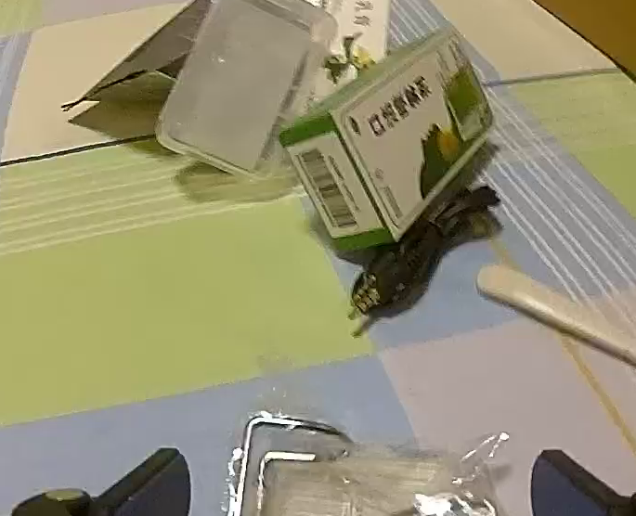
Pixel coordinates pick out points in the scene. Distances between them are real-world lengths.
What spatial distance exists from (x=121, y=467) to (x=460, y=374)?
12.1 cm

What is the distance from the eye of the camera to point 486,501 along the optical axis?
0.663 feet

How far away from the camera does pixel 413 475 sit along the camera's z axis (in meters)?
0.210

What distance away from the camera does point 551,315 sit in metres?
0.256

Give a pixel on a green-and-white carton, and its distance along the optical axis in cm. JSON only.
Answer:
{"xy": [388, 147], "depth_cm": 26.5}

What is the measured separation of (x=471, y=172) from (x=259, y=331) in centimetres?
14.0

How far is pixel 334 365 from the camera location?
9.60 inches

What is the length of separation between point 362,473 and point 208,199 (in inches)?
6.06

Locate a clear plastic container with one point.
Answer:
[244,77]

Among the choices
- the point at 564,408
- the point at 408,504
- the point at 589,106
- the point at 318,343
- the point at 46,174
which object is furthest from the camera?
the point at 589,106

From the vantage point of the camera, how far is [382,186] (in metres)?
0.259

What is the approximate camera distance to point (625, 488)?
20.1 centimetres

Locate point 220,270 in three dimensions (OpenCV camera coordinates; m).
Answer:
(-0.040, 0.005, 0.280)

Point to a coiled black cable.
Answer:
(425,249)

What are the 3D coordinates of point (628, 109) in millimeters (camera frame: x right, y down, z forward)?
(184, -91, 379)

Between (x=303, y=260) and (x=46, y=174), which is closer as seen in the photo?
(x=303, y=260)

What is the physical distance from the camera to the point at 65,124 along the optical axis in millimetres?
365

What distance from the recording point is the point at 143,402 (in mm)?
233

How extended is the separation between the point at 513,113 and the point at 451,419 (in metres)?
0.209

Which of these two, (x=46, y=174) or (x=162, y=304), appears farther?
(x=46, y=174)
